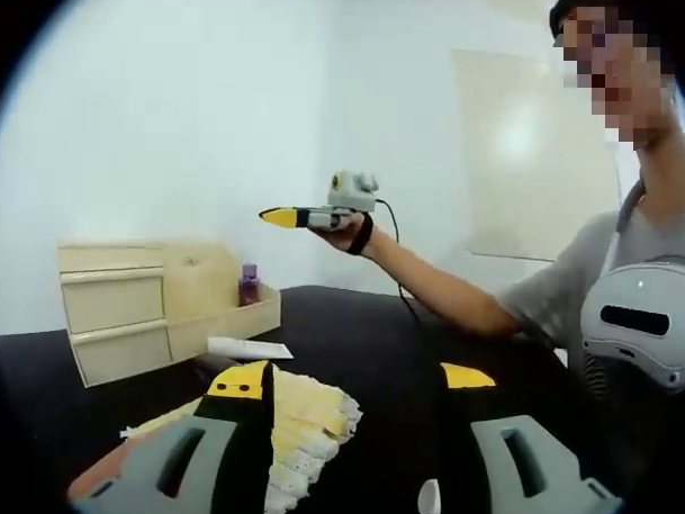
1. Which of these two is further from the camera: the yellow cloth at (x=304, y=416), the spot at pixel (x=209, y=287)? Tell me briefly.
It would be the spot at pixel (x=209, y=287).
2. Which of these two is further from the camera: the spot at pixel (x=295, y=232), the spot at pixel (x=540, y=259)? Tell me briefly.
It would be the spot at pixel (x=295, y=232).
3. Which of these two is further from the camera: the spot at pixel (x=282, y=363), the spot at pixel (x=195, y=133)? Tell me briefly.
It would be the spot at pixel (x=195, y=133).
4. Which of these two is further from the camera: the spot at pixel (x=192, y=125), the spot at pixel (x=279, y=97)? Tell me briefly.
It would be the spot at pixel (x=279, y=97).
5. Kindly provide the distance between the spot at pixel (x=209, y=287) and the yellow cloth at (x=304, y=416). Tell me briefly.
Best guess: 31.6 centimeters.
6. Compute the norm of the vector from the spot at pixel (x=279, y=97) to the spot at pixel (x=295, y=232). Tell me briefly.
Just about 45.5 centimeters.
7. distance from the spot at pixel (x=540, y=259) to the spot at pixel (x=282, y=363)? Tell me briefly.
Roughly 70.7 centimeters in a straight line.
